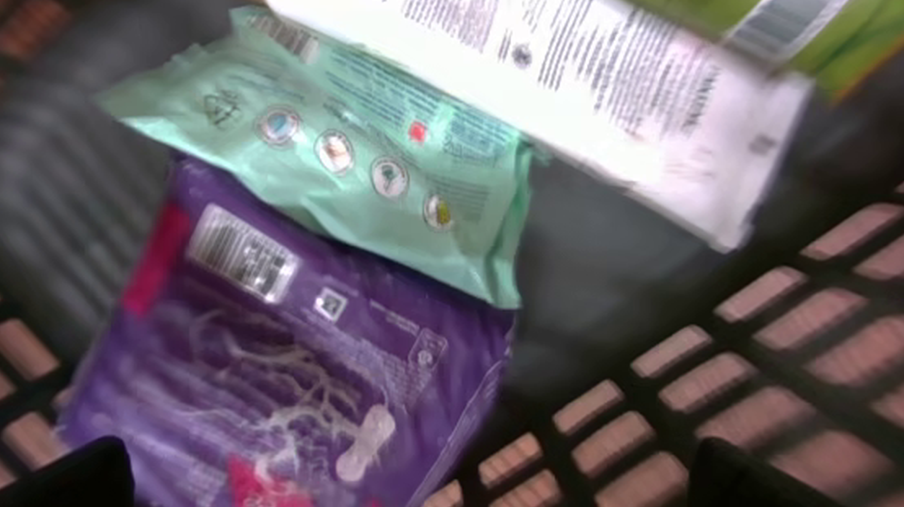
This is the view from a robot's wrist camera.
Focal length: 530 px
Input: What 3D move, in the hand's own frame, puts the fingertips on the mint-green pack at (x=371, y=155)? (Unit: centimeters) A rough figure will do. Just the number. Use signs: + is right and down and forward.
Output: -1, -4, 9
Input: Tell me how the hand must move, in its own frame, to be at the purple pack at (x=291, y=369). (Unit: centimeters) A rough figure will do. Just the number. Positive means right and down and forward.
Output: -3, 3, 7
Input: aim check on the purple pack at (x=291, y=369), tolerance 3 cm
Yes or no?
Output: no
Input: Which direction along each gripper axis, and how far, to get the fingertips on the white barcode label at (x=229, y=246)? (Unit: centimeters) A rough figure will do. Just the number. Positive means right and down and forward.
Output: -5, -1, 8
